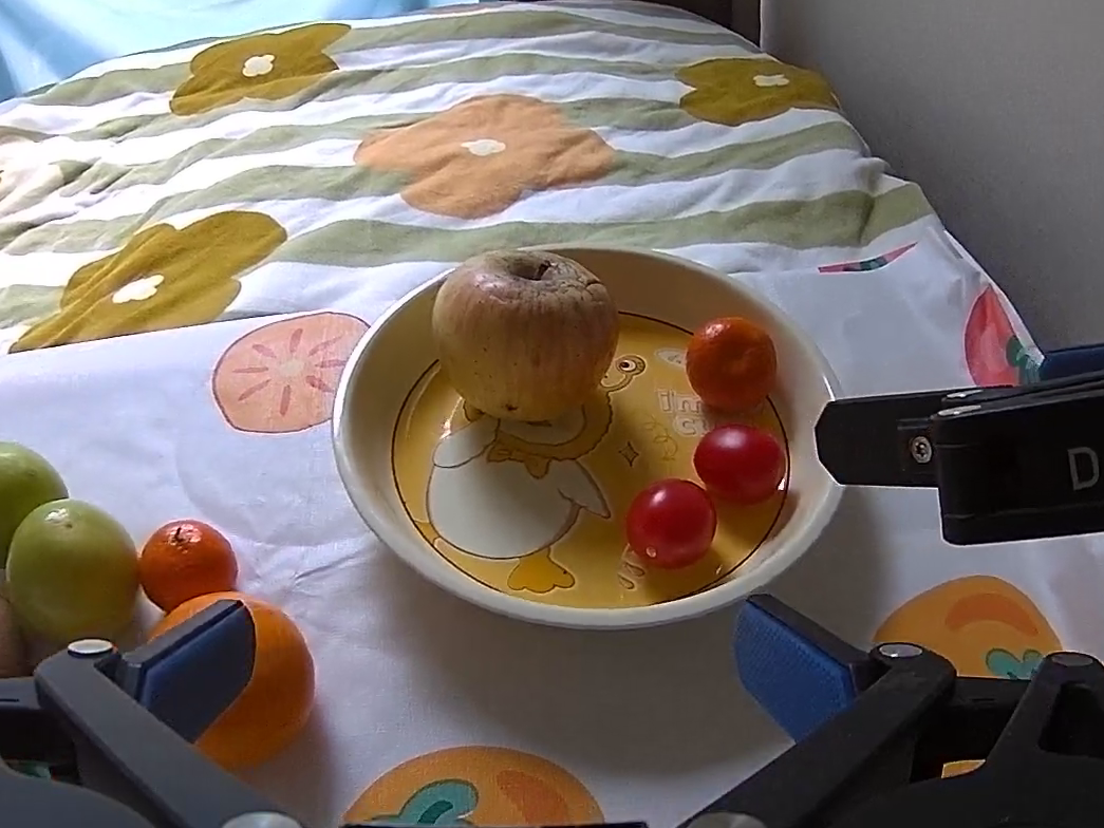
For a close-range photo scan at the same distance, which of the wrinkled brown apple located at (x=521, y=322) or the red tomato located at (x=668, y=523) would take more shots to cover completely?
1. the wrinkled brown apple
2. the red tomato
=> 1.
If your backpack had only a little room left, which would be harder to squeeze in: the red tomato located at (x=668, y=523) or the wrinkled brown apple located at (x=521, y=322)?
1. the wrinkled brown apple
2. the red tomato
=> 1.
